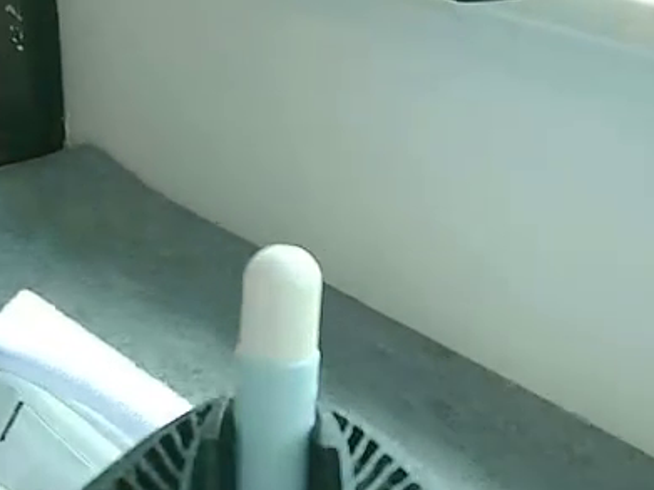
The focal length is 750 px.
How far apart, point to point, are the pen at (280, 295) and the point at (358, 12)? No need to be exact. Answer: 42 cm
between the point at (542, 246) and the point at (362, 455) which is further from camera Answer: the point at (542, 246)
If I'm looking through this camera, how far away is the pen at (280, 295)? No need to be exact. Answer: 12 cm
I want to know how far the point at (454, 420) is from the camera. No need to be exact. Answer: 49 cm
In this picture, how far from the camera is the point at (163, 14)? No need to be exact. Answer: 63 cm
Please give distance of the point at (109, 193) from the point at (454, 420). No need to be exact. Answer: 39 cm
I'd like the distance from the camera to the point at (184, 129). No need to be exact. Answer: 66 cm
